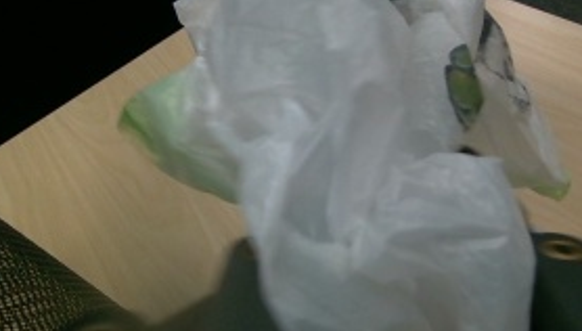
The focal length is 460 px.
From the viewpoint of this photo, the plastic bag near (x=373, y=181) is 2.9 in away.
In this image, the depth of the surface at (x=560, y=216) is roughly 10.4 in.
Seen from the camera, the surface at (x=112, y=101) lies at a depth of 19.1 in.
